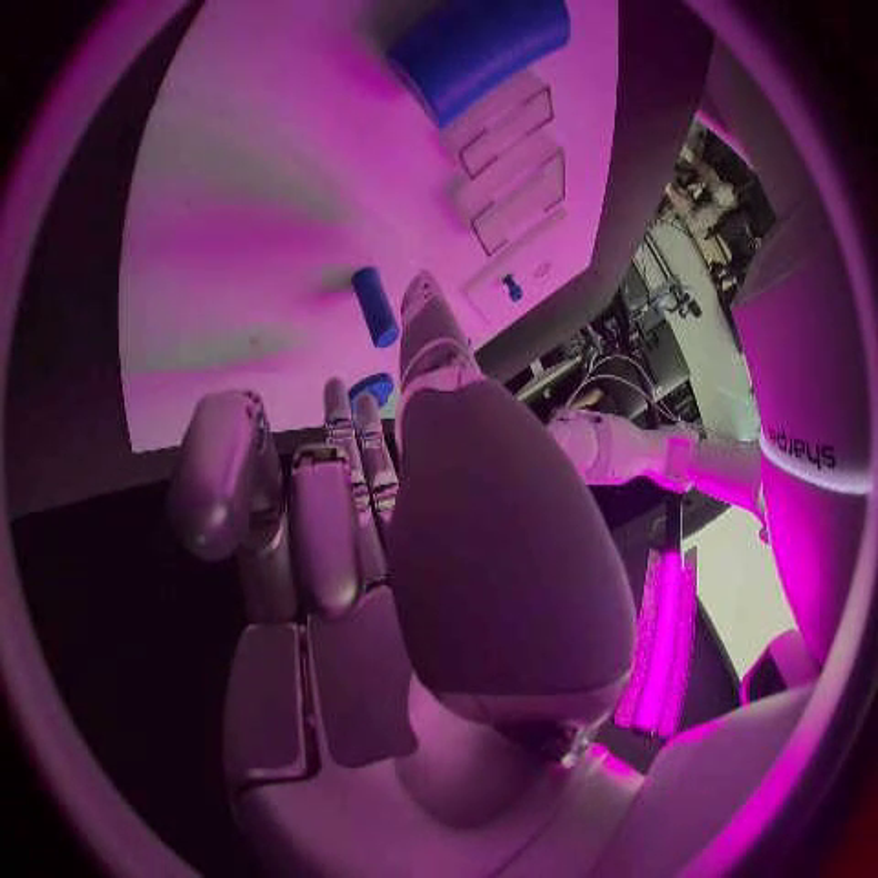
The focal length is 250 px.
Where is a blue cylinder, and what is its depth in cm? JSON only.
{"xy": [374, 300], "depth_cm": 12.2}
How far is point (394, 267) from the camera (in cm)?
14.6
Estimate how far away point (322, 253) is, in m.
0.11
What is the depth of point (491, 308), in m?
0.26
